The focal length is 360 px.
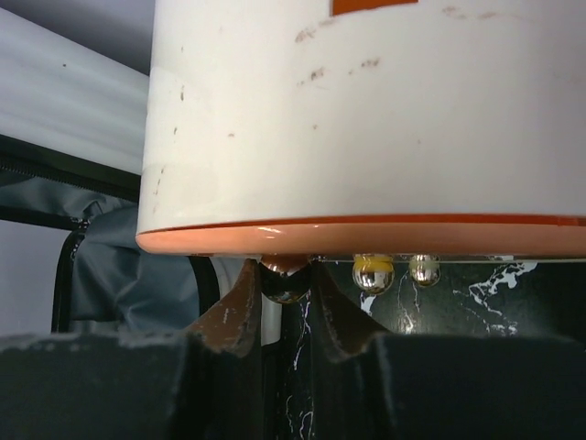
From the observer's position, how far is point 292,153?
0.093 m

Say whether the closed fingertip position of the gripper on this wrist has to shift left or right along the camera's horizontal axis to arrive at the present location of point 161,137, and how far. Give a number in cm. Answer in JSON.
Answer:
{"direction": "left", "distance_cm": 4.8}

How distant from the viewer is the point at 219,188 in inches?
4.18

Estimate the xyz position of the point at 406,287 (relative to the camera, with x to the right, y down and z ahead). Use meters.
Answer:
(0.100, 0.058, 0.328)

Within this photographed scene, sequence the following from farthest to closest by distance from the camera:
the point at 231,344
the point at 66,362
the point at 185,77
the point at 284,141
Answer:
the point at 185,77 > the point at 284,141 > the point at 231,344 > the point at 66,362

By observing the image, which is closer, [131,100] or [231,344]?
[231,344]

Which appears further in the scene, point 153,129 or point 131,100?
point 131,100

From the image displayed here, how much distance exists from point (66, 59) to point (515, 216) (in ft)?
1.006

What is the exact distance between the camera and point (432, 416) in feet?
0.109

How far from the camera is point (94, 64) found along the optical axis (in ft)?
0.895

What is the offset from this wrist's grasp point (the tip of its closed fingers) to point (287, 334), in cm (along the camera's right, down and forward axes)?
(-0.9, 10.8, 26.7)

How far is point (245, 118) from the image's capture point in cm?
10.2

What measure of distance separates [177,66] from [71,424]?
0.411 ft

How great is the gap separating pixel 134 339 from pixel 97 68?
0.304 metres

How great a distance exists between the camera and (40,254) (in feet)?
1.960

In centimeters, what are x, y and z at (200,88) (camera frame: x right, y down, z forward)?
(-3.1, -4.4, 11.6)

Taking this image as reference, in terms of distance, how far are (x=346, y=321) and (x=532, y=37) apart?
8.1 centimetres

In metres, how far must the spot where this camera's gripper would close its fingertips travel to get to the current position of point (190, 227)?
0.051

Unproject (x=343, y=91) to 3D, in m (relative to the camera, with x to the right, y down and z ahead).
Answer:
(0.012, -0.033, 0.089)

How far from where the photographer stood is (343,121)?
3.46 inches

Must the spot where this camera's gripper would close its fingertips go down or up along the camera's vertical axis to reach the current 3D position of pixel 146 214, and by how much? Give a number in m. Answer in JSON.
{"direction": "up", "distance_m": 0.023}

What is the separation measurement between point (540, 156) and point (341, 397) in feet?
0.226

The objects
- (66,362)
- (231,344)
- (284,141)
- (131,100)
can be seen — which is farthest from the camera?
(131,100)

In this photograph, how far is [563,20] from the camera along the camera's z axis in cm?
8.7

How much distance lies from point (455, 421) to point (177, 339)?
0.086 ft

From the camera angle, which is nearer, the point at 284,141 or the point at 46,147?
the point at 284,141

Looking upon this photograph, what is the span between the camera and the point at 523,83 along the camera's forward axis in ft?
0.272
